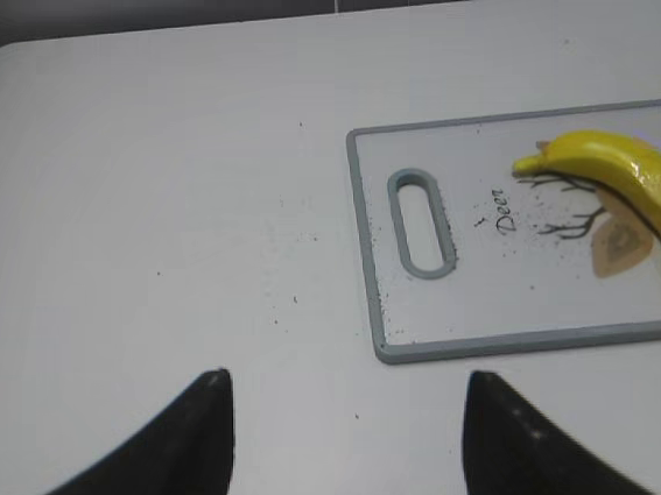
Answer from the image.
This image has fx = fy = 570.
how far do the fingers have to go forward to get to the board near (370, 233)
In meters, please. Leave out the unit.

0.316

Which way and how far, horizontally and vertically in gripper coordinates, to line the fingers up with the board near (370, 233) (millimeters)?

right 20; down 59

